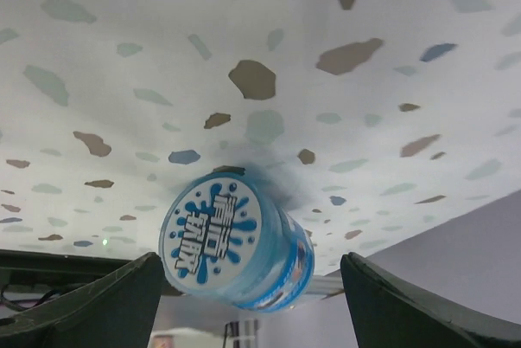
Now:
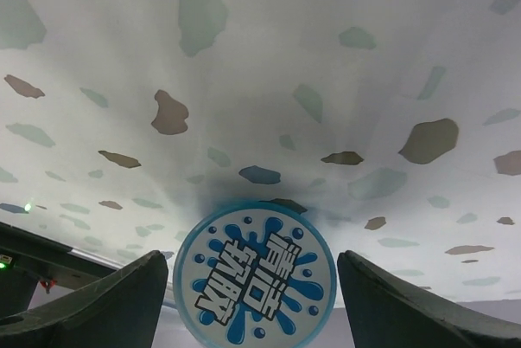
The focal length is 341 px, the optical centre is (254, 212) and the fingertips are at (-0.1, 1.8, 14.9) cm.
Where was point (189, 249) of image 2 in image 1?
[166, 231]
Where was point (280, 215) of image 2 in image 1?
[219, 180]
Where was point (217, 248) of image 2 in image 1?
[182, 223]
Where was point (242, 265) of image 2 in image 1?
[200, 227]
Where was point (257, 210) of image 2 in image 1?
[203, 184]
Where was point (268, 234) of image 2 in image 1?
[213, 197]
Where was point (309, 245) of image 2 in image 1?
[242, 192]
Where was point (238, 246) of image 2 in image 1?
[195, 215]
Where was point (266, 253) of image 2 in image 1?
[214, 212]
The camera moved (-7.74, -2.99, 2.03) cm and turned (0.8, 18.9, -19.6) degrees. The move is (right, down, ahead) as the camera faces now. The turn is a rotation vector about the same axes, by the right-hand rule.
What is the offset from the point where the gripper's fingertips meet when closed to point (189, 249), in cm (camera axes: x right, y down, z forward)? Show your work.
In image 1: (166, 231)
Lens distortion: small
Without the rotation = (166, 231) rotated by (-0.8, -18.9, 19.6) degrees = (29, 182)
Parallax in x = 29 - 189 = -160 px
Pixels from centre = 29 - 254 = -225 px
Depth = (focal length * move right - pixels from centre * move ahead) / parallax = (341 * (-7.74) - (-225) * 2.03) / (-160) = (-2639.34 - (-456.75)) / (-160) = -2182.59 / (-160) = 13.6 cm
Right of the camera = (x - centre x) * depth / focal length = (189 - 254) * 13.6 / 341 = -2.6 cm
Down from the camera = (y - centre y) * depth / focal length = (249 - 212) * 13.6 / 341 = 1.5 cm
Offset = (right, down, depth) - fingertips = (-2.6, 1.5, 13.6) - (-0.1, 1.8, 14.9) = (-2.5, -0.3, -1.3) cm
Between the fingers? maybe
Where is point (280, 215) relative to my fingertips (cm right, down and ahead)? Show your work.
In image 1: (219, 180)
Lens distortion: small
Without the rotation = (219, 180) rotated by (-0.8, -18.9, 19.6) degrees = (113, 151)
Parallax in x = 113 - 280 = -167 px
Pixels from centre = 113 - 254 = -141 px
Depth = (focal length * move right - pixels from centre * move ahead) / parallax = (341 * (-7.74) - (-141) * 2.03) / (-167) = (-2639.34 - (-286.23)) / (-167) = -2353.11 / (-167) = 14.1 cm
Right of the camera = (x - centre x) * depth / focal length = (280 - 254) * 14.1 / 341 = 1.1 cm
Down from the camera = (y - centre y) * depth / focal length = (215 - 212) * 14.1 / 341 = 0.1 cm
Offset = (right, down, depth) - fingertips = (1.1, 0.1, 14.1) - (-0.1, 1.8, 14.9) = (1.2, -1.7, -0.8) cm
Between the fingers? maybe
